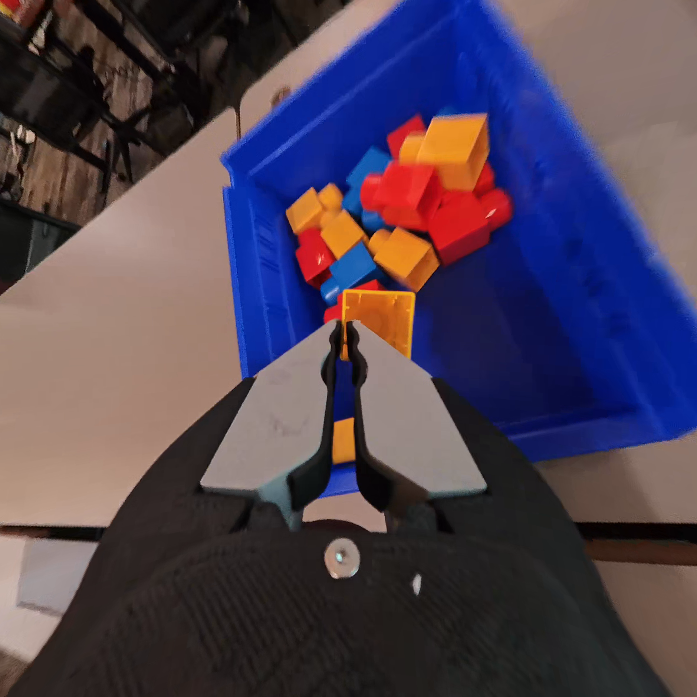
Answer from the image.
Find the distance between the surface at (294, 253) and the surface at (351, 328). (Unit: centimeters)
Approx. 20.9 cm.
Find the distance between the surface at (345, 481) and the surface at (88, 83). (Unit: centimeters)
Approx. 276.2 cm.
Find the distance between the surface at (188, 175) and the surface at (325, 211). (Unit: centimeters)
Approx. 33.3 cm.
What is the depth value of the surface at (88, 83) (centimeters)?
Approx. 177.1 cm.
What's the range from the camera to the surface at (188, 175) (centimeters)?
Approx. 47.9 cm.
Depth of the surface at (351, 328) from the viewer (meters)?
Approx. 0.122 m.
